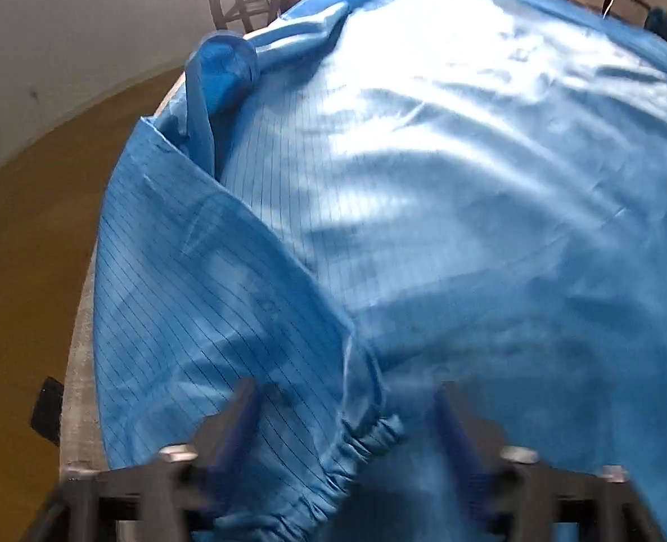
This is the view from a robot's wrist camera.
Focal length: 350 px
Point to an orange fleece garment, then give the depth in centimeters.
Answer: I can't answer that: there isn't an orange fleece garment in the photo.
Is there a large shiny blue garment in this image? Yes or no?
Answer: yes
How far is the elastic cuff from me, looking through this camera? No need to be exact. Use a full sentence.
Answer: The z-distance from the camera to the elastic cuff is 10cm.
